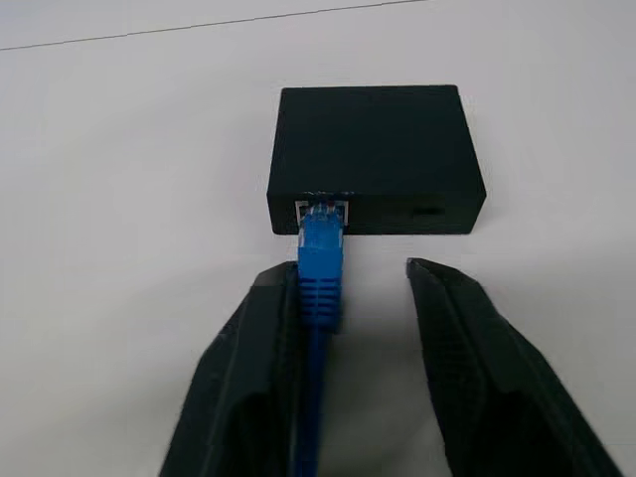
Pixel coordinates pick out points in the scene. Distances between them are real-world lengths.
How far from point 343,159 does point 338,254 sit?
0.081ft

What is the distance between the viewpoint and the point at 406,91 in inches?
4.24

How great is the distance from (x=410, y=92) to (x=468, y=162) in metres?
0.026

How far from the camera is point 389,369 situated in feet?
0.291

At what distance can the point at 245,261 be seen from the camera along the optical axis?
0.106 m

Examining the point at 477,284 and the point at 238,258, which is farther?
the point at 238,258

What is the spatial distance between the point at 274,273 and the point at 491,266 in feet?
0.189

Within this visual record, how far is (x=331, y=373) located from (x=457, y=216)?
50 mm

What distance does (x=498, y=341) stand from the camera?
0.063 m

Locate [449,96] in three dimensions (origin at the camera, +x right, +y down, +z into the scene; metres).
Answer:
(0.038, -0.039, 0.108)

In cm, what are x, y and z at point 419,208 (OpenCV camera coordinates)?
(2.7, -0.8, 9.9)

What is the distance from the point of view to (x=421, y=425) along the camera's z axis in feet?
0.266

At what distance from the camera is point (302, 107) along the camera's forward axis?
0.105 meters

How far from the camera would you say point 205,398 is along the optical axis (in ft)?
0.191

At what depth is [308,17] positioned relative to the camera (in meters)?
0.175

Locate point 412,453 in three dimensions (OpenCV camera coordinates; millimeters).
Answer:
(20, 43, 78)

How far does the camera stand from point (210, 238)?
0.359ft

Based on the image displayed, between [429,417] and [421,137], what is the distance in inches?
2.63

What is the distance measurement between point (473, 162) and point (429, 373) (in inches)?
2.07
